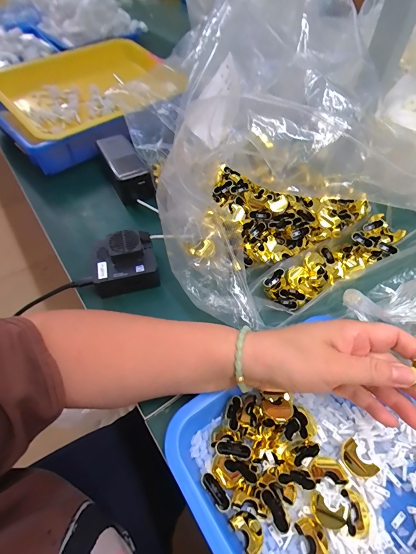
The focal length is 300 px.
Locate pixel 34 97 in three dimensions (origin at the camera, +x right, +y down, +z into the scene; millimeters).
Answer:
(-336, -348, 585)

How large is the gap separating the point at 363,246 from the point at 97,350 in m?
0.35

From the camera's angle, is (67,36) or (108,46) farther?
(67,36)

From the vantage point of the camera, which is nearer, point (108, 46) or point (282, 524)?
point (282, 524)

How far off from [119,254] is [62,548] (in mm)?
271

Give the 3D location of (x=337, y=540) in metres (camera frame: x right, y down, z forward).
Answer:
(0.100, 0.203, 0.233)

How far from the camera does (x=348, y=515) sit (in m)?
0.23

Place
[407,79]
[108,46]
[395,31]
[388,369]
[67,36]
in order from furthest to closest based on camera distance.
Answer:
1. [67,36]
2. [108,46]
3. [407,79]
4. [395,31]
5. [388,369]

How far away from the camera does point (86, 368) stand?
277 millimetres

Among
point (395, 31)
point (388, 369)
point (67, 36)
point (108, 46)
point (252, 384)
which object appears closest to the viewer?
point (388, 369)

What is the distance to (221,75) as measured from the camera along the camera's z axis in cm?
34.9

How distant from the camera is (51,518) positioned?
0.23m

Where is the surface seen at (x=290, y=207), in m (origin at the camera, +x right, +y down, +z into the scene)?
(0.109, -0.092, 0.401)

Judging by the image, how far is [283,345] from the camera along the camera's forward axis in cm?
23.7

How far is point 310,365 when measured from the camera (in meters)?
0.23

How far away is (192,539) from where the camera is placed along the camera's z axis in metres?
0.50

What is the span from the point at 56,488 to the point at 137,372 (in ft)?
0.41

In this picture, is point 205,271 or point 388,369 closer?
point 388,369

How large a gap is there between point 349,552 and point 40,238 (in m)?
1.44

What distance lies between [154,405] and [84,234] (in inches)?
11.46

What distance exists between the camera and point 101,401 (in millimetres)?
284

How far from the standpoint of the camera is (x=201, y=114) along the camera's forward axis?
1.191ft

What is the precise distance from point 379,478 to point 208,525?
0.15m
